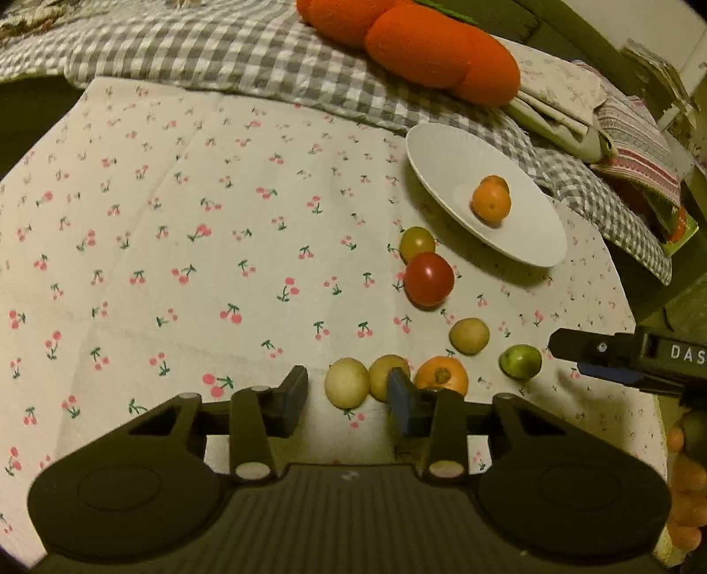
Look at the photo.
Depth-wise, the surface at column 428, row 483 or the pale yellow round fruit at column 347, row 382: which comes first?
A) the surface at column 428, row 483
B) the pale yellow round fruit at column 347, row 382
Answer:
A
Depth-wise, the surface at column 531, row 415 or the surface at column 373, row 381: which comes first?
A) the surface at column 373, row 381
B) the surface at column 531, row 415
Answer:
B
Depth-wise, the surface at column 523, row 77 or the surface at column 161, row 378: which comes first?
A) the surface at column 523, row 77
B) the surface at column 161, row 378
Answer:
B
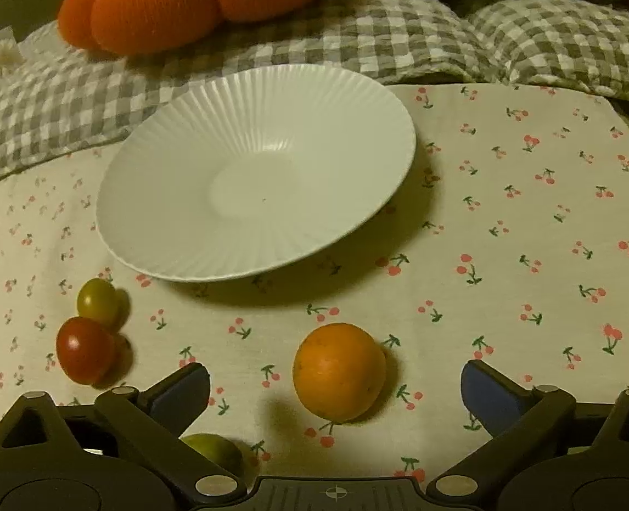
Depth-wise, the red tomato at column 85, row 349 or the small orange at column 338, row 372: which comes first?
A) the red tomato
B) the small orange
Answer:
B
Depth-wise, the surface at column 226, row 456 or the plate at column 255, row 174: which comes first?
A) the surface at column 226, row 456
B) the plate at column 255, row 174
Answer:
A
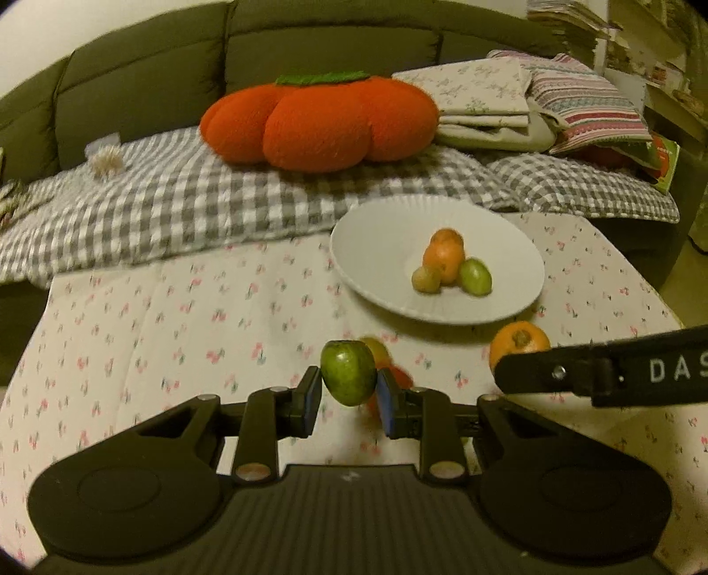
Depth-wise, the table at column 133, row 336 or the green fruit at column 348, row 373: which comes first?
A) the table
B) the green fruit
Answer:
B
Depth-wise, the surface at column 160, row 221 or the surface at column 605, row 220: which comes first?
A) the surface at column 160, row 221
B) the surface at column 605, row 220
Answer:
A
